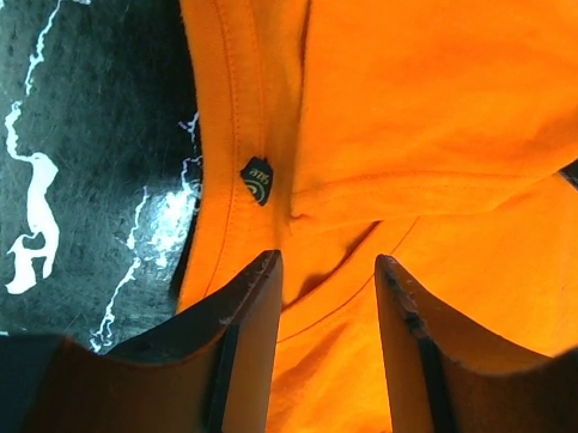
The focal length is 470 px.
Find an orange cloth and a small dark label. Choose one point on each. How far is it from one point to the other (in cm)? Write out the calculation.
Orange cloth: pixel (417, 66), depth ≈ 17.6 cm
Small dark label: pixel (256, 174), depth ≈ 16.7 cm
Gap across the image ≈ 7.2 cm
Depth gap = 17.6 − 16.7 = 0.9 cm
Total distance = √(gap across the image² + depth gap²) = √(7.2² + 0.9²) = 7.3 cm
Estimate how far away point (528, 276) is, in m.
0.274
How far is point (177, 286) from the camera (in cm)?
18.4
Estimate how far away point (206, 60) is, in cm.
14.7
